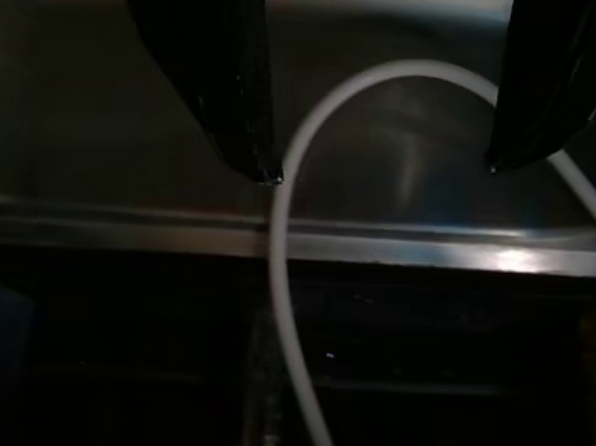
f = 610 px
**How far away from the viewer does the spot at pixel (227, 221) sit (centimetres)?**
40.4

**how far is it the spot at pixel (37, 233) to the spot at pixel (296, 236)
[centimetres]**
17.3

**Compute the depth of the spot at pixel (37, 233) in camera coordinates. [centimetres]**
41.0

